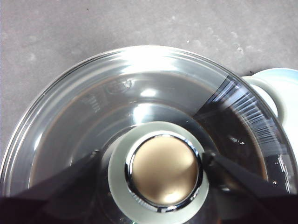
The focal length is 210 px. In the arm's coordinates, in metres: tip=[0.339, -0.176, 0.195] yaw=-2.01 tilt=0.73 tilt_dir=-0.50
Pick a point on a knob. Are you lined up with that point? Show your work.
Knob: at (161, 172)
Spot straight below the gripper: (152, 154)
Gap right in the image ≈ 0.005 m
Gap up in the image ≈ -0.012 m
Image right, in the arm's axes = (cos(yaw), sin(yaw)) = (cos(-2.01), sin(-2.01)) = (-0.425, -0.905)
Image up, in the arm's axes = (-sin(yaw), cos(yaw)) = (0.905, -0.425)
Move = gap right × image right + gap up × image up = 0.005 × (-0.425, -0.905) + (-0.012) × (0.905, -0.425) = (-0.013, 0.001) m
Target = tip + move = (0.339, -0.176) + (-0.013, 0.001) = (0.326, -0.175) m
Distance to move = √((-0.013)² + 0.001²) = 0.013 m
Lined up (within 0.02 m)? 0.013 < 0.02, so yes
